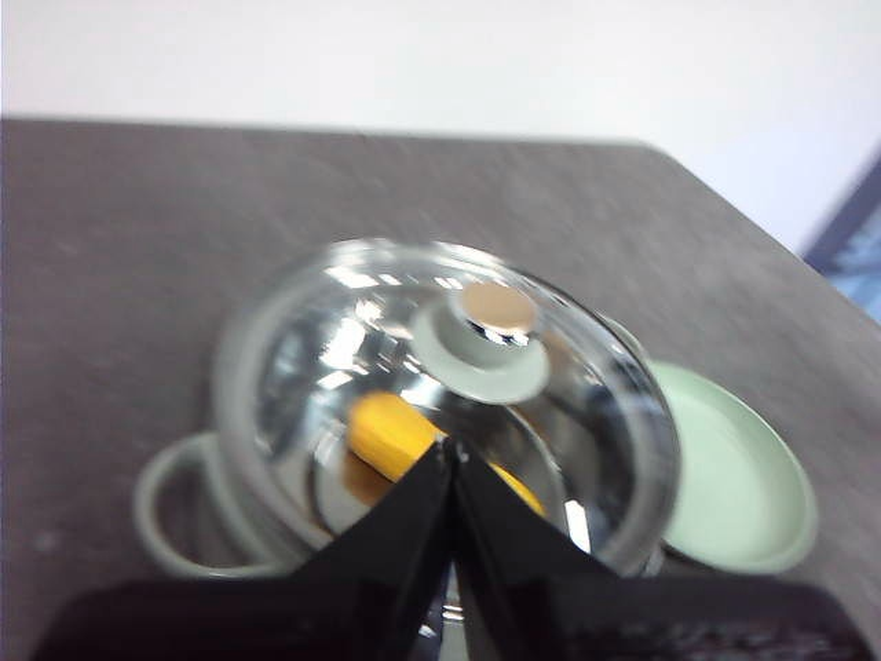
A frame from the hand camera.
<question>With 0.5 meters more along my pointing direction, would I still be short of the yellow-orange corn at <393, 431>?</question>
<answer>no</answer>
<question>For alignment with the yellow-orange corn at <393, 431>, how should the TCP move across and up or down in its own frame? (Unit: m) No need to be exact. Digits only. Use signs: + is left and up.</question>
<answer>(0.03, -0.10)</answer>
